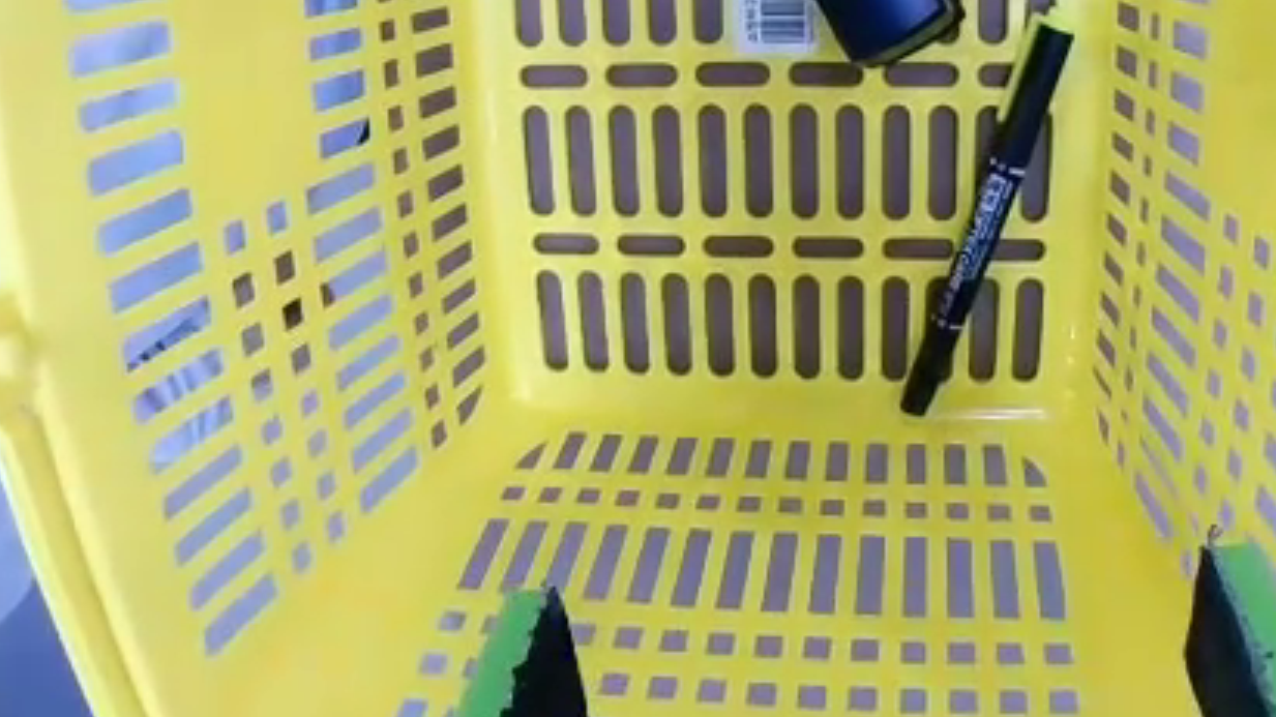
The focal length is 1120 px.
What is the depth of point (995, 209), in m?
0.316
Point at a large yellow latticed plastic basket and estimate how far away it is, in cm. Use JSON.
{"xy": [439, 277], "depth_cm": 31.9}
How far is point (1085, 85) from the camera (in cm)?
31.5
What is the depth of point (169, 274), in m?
0.208
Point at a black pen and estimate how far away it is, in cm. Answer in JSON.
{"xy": [1032, 82], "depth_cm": 30.7}
